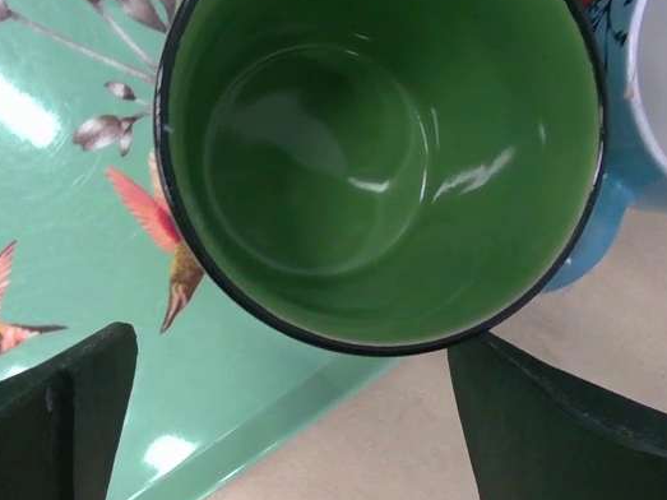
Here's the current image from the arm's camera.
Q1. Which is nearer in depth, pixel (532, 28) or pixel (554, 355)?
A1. Pixel (532, 28)

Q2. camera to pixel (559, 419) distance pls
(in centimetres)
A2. 8.8 cm

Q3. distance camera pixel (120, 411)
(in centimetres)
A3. 13.2 cm

